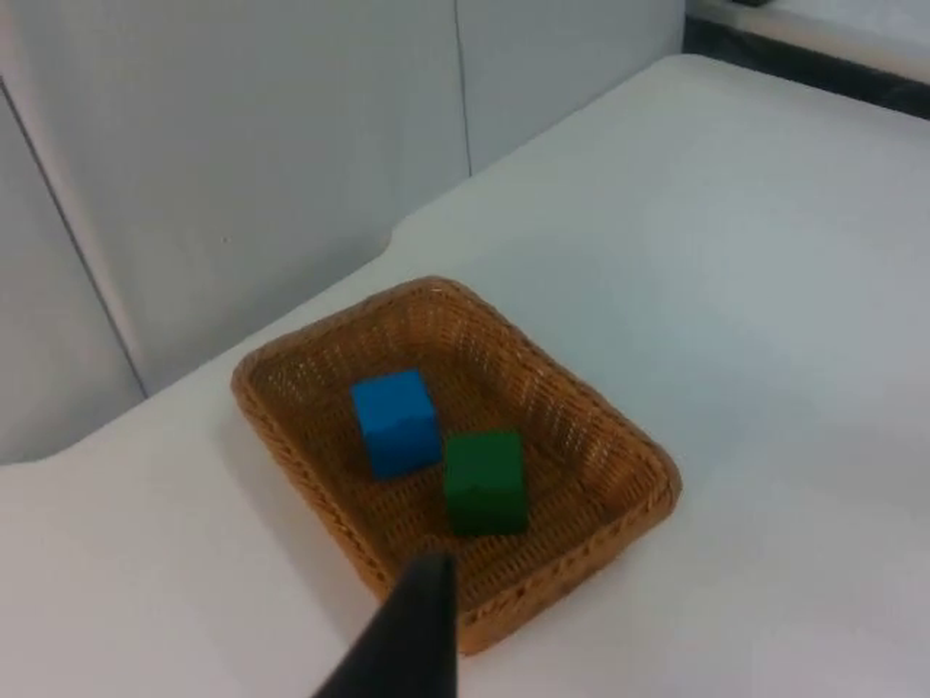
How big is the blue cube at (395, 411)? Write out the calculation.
True span ≈ 7.0 cm
Edge pixels: (385, 375), (412, 470)
Apparent span = √((412 − 385)² + (470 − 375)²) = 99 px
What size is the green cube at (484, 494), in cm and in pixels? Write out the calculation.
True span ≈ 6.5 cm
Edge pixels: (480, 434), (488, 534)
Apparent span = √((488 − 480)² + (534 − 434)²) = 100 px
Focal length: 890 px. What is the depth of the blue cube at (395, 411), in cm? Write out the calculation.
Depth = focal length × true span ÷ apparent span = 890 × 7.0 ÷ 99 = 62.9 cm
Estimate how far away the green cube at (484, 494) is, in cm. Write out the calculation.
Depth = focal length × true span ÷ apparent span = 890 × 6.5 ÷ 100 = 57.9 cm
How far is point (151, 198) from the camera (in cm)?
68.3
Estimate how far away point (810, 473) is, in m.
0.618
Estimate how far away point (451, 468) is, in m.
0.562
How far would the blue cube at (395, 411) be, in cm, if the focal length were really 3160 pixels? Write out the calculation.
Depth = focal length × true span ÷ apparent span = 3160 × 7.0 ÷ 99 = 223.4 cm
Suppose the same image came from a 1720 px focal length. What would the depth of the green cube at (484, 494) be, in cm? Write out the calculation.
Depth = focal length × true span ÷ apparent span = 1720 × 6.5 ÷ 100 = 111.8 cm
